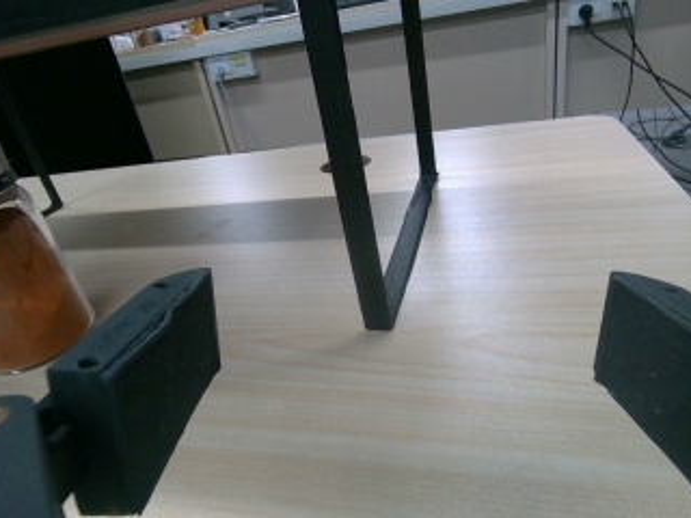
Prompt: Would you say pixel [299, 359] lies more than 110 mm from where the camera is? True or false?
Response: True

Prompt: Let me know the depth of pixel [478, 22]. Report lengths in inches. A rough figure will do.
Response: The camera is 51 in from pixel [478, 22].

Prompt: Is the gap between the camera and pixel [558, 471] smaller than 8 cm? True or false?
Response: False

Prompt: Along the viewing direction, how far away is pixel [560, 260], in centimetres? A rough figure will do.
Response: Its depth is about 21 cm.

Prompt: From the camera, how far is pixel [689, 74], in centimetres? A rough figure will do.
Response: 123 cm or so.

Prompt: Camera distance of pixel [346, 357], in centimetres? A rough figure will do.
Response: Somewhere near 18 cm.

